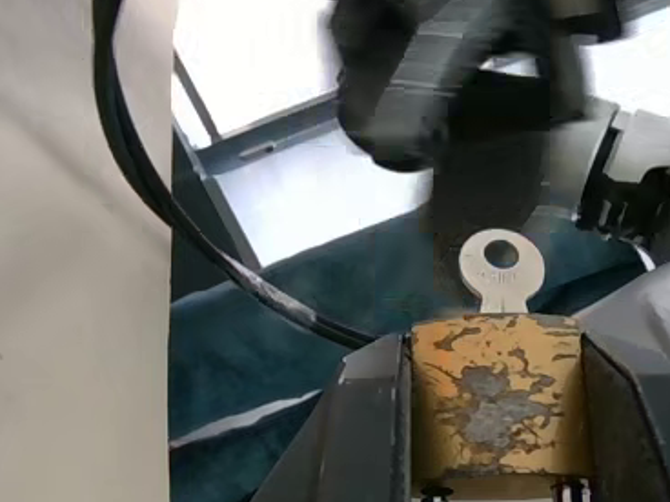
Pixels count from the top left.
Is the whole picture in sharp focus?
No, the dark machinery near the top is blurry.
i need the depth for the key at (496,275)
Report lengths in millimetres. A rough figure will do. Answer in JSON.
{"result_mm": 109}
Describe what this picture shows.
A gripper holds a worn, yellowish block with a silver key sticking out of it, above dark teal fabric, with a black cable on the left and blurry dark machinery behind.
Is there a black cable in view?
Yes, on the left side.
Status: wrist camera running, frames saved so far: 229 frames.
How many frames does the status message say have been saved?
The status message says 229 frames have been saved.
